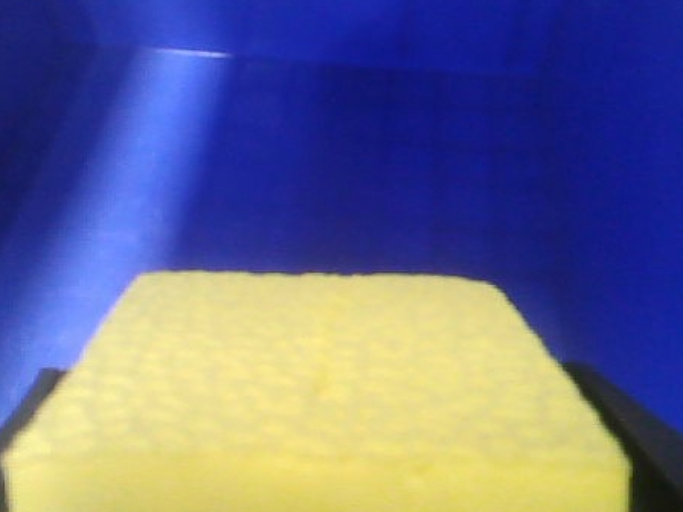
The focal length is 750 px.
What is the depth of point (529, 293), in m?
0.379
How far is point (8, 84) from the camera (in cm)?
42.6
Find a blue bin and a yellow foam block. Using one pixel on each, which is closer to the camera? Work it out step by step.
Blue bin: at (327, 147), depth ≈ 44.7 cm
Yellow foam block: at (311, 436), depth ≈ 7.3 cm
Depths: 7.3 < 44.7
Answer: yellow foam block
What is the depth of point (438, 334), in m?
0.097
